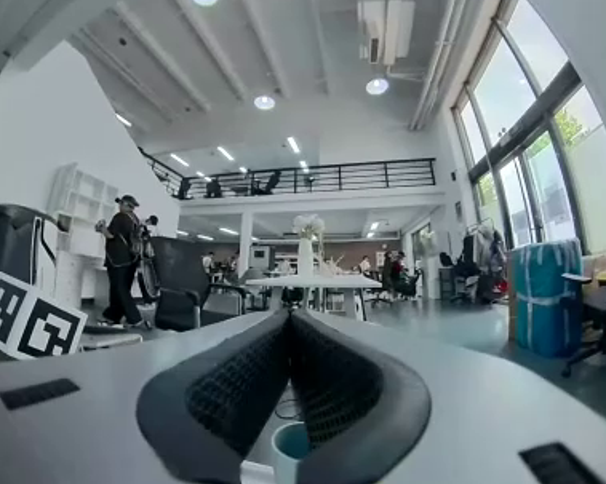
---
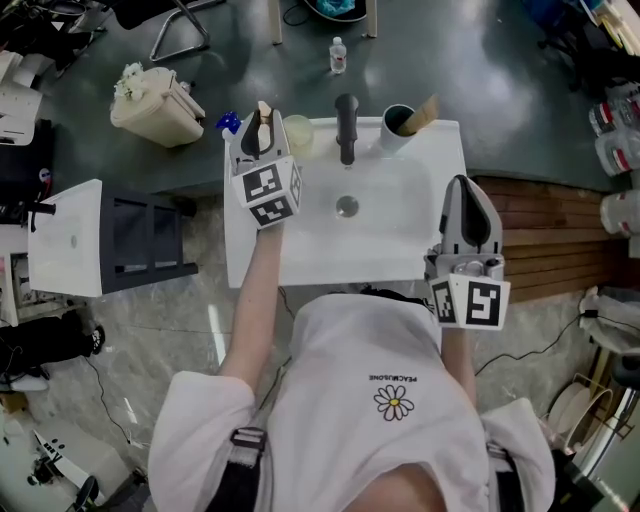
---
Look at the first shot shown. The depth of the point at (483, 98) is 3.4 meters.
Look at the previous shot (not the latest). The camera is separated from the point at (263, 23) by 3.8 meters.
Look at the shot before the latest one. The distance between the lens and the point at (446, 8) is 2.4 meters.
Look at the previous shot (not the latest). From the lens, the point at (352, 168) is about 5.9 meters away.
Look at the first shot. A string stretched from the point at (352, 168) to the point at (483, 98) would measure 3.4 meters.
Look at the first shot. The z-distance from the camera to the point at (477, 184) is 4.3 meters.
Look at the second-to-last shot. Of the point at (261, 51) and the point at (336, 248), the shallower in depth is the point at (261, 51).
